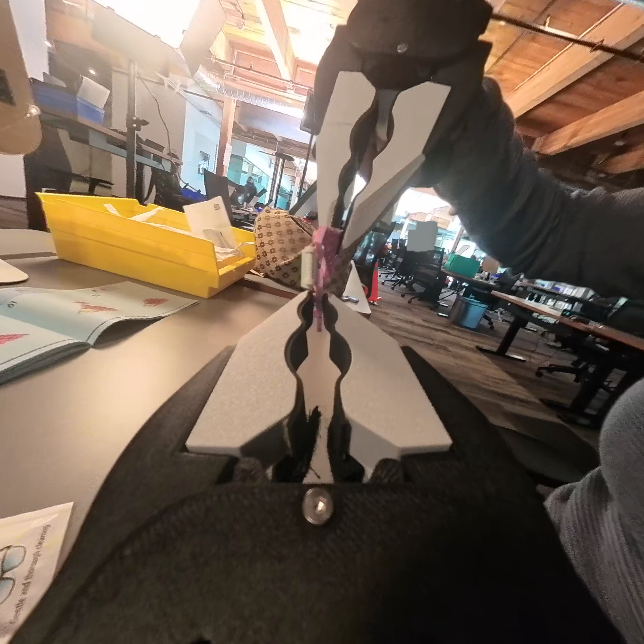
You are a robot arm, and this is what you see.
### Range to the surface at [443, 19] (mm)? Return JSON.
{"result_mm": 145}

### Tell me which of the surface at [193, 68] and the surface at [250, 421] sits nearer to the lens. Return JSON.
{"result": "surface at [250, 421]"}

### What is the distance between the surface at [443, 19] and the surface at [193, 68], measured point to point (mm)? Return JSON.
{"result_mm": 949}

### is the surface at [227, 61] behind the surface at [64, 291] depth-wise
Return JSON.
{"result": true}

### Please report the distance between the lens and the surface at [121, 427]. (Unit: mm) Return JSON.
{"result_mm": 190}

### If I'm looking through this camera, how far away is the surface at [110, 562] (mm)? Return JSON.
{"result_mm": 44}

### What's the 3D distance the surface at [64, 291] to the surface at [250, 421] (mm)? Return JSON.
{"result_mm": 413}

